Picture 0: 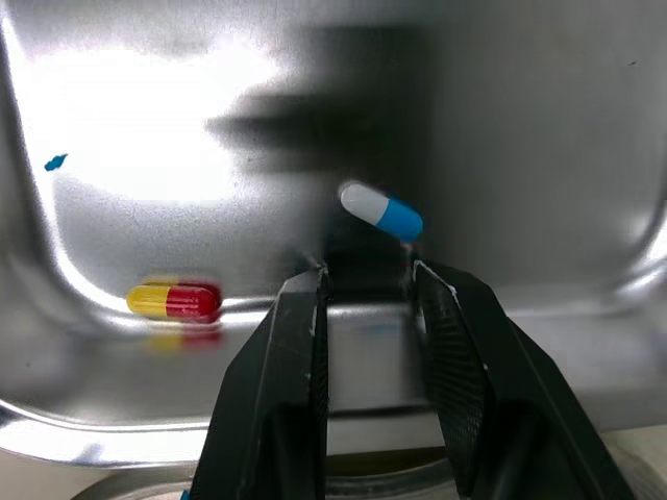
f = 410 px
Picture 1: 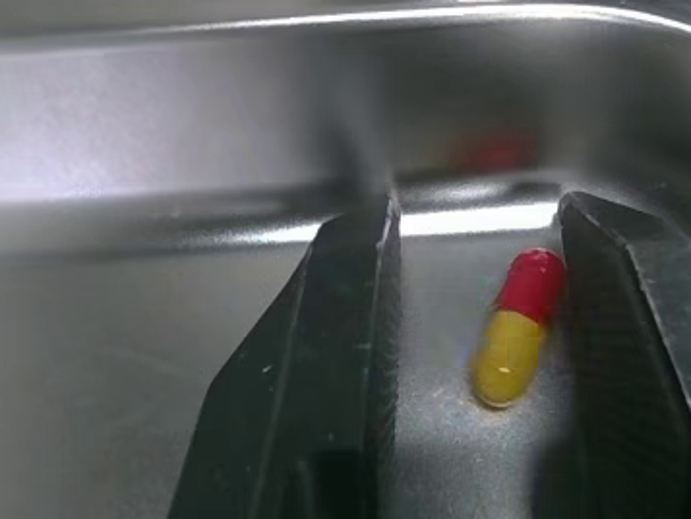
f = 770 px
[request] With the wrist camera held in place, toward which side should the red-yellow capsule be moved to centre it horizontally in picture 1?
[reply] Left
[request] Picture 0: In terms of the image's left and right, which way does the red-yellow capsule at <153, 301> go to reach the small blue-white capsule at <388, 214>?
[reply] Right
